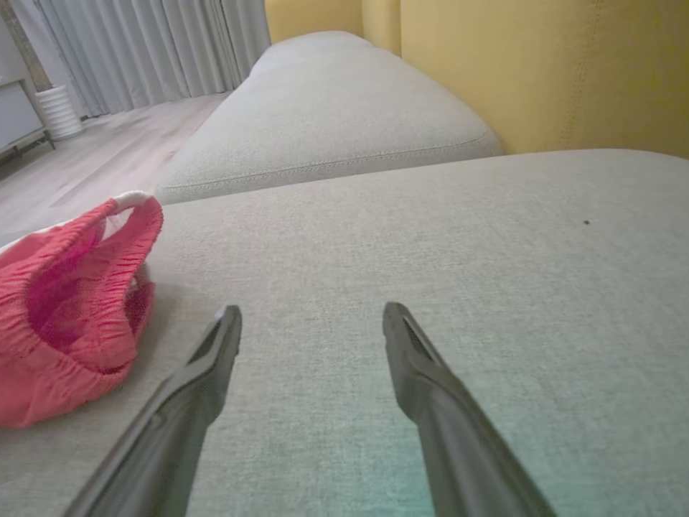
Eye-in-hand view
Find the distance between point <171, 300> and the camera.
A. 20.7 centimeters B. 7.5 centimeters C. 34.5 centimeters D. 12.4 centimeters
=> A
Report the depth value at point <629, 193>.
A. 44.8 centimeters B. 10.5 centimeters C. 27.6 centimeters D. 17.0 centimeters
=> C
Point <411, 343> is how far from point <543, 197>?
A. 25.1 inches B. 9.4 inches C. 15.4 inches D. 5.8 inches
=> B
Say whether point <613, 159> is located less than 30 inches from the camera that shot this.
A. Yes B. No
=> A
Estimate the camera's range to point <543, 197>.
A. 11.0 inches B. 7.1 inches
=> A
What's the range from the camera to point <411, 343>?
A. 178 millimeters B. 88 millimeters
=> B
